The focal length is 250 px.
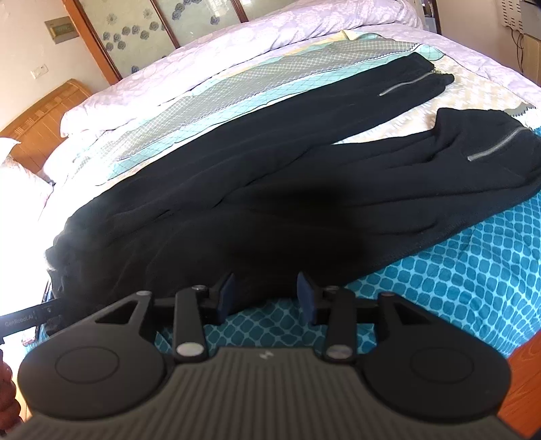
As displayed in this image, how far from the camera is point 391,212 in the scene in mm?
160

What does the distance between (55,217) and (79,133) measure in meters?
0.756

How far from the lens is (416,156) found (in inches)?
7.64

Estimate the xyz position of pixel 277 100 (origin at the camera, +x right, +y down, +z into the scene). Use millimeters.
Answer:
(22, -191, 383)

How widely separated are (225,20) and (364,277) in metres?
2.343

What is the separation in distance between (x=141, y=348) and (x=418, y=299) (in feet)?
0.433

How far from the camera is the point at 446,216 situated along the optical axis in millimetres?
140

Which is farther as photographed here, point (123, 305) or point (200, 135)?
point (200, 135)

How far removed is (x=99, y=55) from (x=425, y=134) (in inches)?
106.27

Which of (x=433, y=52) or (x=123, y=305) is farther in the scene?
(x=433, y=52)

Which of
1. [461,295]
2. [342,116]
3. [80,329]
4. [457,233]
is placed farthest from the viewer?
[342,116]

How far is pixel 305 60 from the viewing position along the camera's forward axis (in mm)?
510

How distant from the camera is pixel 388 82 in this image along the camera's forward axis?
0.306 meters

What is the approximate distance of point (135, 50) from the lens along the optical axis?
174.3cm

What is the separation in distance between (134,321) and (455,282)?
155 millimetres

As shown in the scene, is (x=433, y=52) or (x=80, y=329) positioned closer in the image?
(x=80, y=329)

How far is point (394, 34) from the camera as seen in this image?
1.592 ft

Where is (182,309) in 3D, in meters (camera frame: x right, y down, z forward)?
(-0.027, 0.030, 0.076)

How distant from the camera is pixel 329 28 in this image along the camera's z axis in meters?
0.768

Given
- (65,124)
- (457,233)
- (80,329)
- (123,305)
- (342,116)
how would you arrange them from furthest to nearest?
(65,124) > (342,116) > (457,233) > (123,305) > (80,329)

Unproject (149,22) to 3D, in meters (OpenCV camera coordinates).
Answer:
(-1.017, -1.733, 1.575)

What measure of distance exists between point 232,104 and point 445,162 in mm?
396

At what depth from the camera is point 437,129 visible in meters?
0.203
